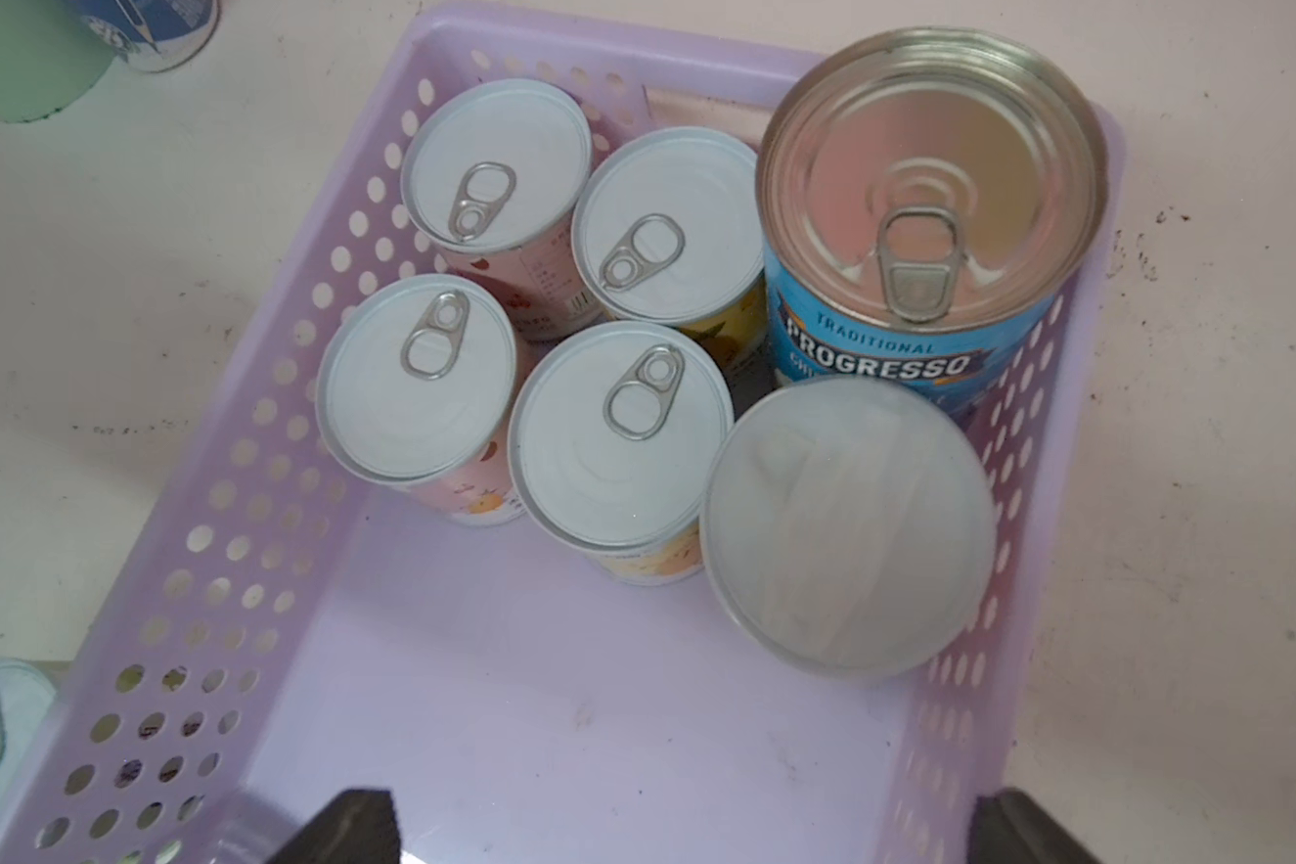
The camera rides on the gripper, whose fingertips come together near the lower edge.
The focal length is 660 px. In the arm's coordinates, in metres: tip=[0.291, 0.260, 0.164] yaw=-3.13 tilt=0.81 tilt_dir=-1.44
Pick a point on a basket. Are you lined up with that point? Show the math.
Basket: at (683, 821)
Going straight down, the gripper lands at: (750, 757)
Offset right in the image ≈ -0.024 m
Offset up in the image ≈ -0.021 m
Image right, in the arm's axes = (cos(yaw), sin(yaw)) = (cos(-3.13), sin(-3.13)) = (-1.000, -0.012)
Image up, in the arm's axes = (-sin(yaw), cos(yaw)) = (0.012, -1.000)
Move = offset right × image right + offset up × image up = -0.024 × (-1.000, -0.012) + (-0.021) × (0.012, -1.000) = (0.024, 0.021) m
Target = tip + move = (0.291, 0.260) + (0.024, 0.021) = (0.315, 0.281) m
Distance to move = √(0.024² + 0.021²) = 0.032 m
Lined up (within 0.02 m)? 0.032 ≥ 0.02, so no
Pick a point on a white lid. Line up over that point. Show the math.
White lid: at (846, 520)
Going straight down, the gripper lands at: (750, 757)
Offset right in the image ≈ 0.031 m
Offset up in the image ≈ 0.060 m
Image right, in the arm's axes = (cos(yaw), sin(yaw)) = (cos(-3.13), sin(-3.13)) = (-1.000, -0.012)
Image up, in the arm's axes = (-sin(yaw), cos(yaw)) = (0.012, -1.000)
Move = offset right × image right + offset up × image up = 0.031 × (-1.000, -0.012) + 0.060 × (0.012, -1.000) = (-0.030, -0.060) m
Target = tip + move = (0.291, 0.260) + (-0.030, -0.060) = (0.261, 0.200) m
Distance to move = √((-0.030)² + (-0.060)²) = 0.067 m
Lined up before the move (within 0.02 m)? 0.067 ≥ 0.02, so no
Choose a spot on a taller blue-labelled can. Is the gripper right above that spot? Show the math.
Taller blue-labelled can: at (931, 160)
Going straight down, the gripper lands at: (750, 757)
Offset right in the image ≈ 0.058 m
Offset up in the image ≈ 0.144 m
Image right, in the arm's axes = (cos(yaw), sin(yaw)) = (cos(-3.13), sin(-3.13)) = (-1.000, -0.012)
Image up, in the arm's axes = (-sin(yaw), cos(yaw)) = (0.012, -1.000)
Move = offset right × image right + offset up × image up = 0.058 × (-1.000, -0.012) + 0.144 × (0.012, -1.000) = (-0.056, -0.145) m
Target = tip + move = (0.291, 0.260) + (-0.056, -0.145) = (0.235, 0.115) m
Distance to move = √((-0.056)² + (-0.145)²) = 0.155 m
Lined up (within 0.02 m)? 0.155 ≥ 0.02, so no
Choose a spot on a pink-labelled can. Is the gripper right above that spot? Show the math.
Pink-labelled can: at (428, 361)
Going straight down, the gripper lands at: (750, 757)
Offset right in the image ≈ -0.110 m
Offset up in the image ≈ 0.124 m
Image right, in the arm's axes = (cos(yaw), sin(yaw)) = (cos(-3.13), sin(-3.13)) = (-1.000, -0.012)
Image up, in the arm's axes = (-sin(yaw), cos(yaw)) = (0.012, -1.000)
Move = offset right × image right + offset up × image up = -0.110 × (-1.000, -0.012) + 0.124 × (0.012, -1.000) = (0.111, -0.123) m
Target = tip + move = (0.291, 0.260) + (0.111, -0.123) = (0.402, 0.137) m
Distance to move = √(0.111² + (-0.123)²) = 0.166 m
Lined up (within 0.02 m)? 0.166 ≥ 0.02, so no
